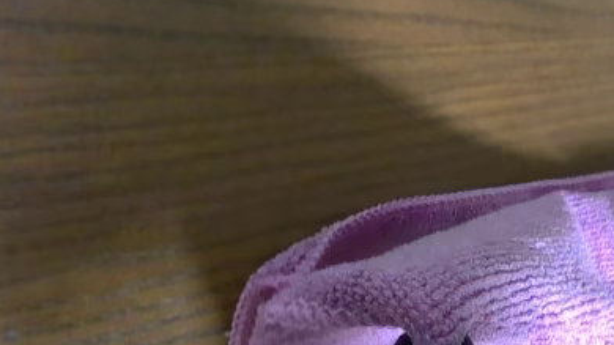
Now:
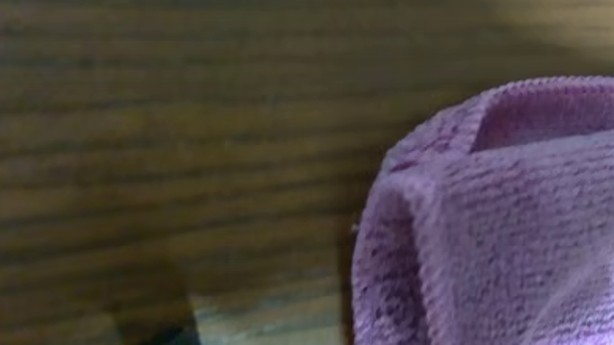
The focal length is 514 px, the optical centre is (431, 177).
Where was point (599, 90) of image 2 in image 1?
[423, 212]
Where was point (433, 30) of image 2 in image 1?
[284, 186]
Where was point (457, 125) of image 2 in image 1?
[304, 253]
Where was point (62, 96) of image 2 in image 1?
out of view
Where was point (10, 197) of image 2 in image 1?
out of view
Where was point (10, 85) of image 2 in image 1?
out of view
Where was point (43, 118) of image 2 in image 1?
out of view
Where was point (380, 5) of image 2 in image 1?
[240, 174]
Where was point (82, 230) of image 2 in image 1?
out of view
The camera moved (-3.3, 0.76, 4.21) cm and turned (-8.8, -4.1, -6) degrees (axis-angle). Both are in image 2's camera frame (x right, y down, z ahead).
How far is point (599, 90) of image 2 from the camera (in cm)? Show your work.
Match in image 1: (423, 212)
Lens distortion: small
Corrected for the turn = (423, 212) rotated by (8.8, 4.1, 6) degrees = (460, 134)
Parallax in x = 460 − 599 = -139 px
Pixels from centre = 460 − 431 = 29 px
Depth = (focal length × move right − pixels from centre × move ahead) / parallax = (514 × (-3.3) − 29 × 4.21) / (-139) = (-1696.2 − 122.09) / (-139) = -1818.29 / (-139) = 13.1 cm
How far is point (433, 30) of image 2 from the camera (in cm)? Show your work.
Match in image 1: (284, 186)
Lens distortion: small
Corrected for the turn = (284, 186) rotated by (8.8, 4.1, 6) degrees = (326, 94)
Parallax in x = 326 − 433 = -107 px
Pixels from centre = 326 − 431 = -105 px
Depth = (focal length × move right − pixels from centre × move ahead) / parallax = (514 × (-3.3) − (-105) × 4.21) / (-107) = (-1696.2 − (-442.05)) / (-107) = -1254.15 / (-107) = 11.7 cm
